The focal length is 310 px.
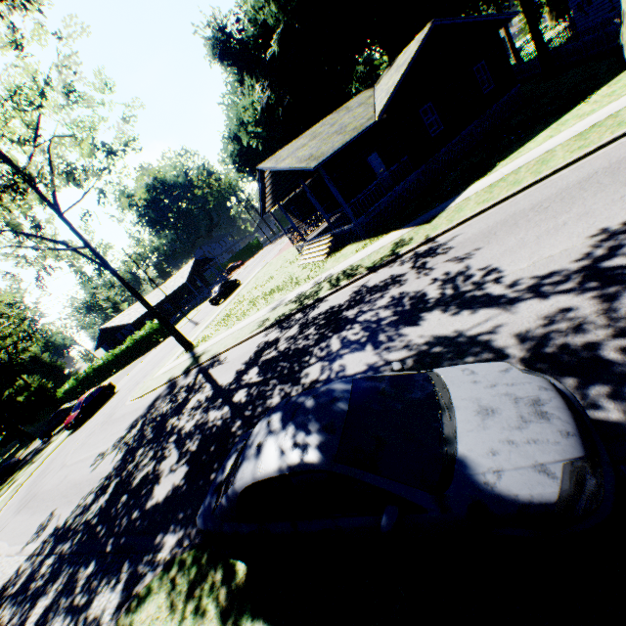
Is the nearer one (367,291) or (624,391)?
(624,391)

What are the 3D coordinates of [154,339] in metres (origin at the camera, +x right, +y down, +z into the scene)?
(-22.82, 3.86, 44.94)

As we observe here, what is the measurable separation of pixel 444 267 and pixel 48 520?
17016 mm

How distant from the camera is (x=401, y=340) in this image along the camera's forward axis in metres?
7.02

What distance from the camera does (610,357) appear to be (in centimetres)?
389

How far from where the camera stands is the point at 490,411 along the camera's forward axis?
3.11 m

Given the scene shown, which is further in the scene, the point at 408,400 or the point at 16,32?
the point at 16,32

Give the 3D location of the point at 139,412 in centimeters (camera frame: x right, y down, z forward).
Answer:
(-962, 550, 1734)

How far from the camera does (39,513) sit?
1367 cm

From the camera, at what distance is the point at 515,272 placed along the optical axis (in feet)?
21.1

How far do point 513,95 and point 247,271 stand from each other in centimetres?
3612

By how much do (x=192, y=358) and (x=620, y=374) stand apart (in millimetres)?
19665

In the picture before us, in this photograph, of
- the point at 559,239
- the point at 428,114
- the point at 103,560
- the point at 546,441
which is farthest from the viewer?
the point at 428,114

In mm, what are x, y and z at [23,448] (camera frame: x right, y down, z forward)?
(-39477, 18503, 42750)

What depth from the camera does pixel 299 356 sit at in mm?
9805

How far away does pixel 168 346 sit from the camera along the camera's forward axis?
33094 mm

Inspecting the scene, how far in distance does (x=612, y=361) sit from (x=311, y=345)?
23.4ft

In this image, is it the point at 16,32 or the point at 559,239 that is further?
the point at 16,32

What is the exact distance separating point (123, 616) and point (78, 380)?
199 ft

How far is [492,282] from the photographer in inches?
262

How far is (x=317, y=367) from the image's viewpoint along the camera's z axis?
850 cm

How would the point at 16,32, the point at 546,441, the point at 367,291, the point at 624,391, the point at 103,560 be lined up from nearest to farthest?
1. the point at 546,441
2. the point at 624,391
3. the point at 103,560
4. the point at 367,291
5. the point at 16,32

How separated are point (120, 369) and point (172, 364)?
32.6m
